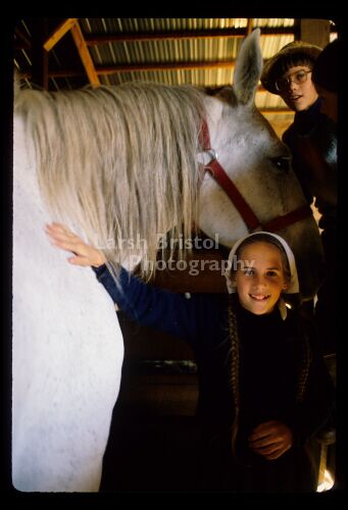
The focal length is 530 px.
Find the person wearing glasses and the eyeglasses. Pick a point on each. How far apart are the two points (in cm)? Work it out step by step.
Person wearing glasses: at (310, 160), depth ≈ 182.8 cm
Eyeglasses: at (292, 78), depth ≈ 183.5 cm
Difference in the image plane ≈ 29.6 cm
Depth difference = 183.5 − 182.8 = 0.7 cm
Total distance = √(difference in the image plane² + depth difference²) = √(29.6² + 0.7²) = 29.6 cm
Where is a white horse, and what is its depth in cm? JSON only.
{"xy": [114, 206], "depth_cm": 164.3}
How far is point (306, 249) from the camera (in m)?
1.784
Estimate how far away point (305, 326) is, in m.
1.712
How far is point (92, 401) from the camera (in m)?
1.520
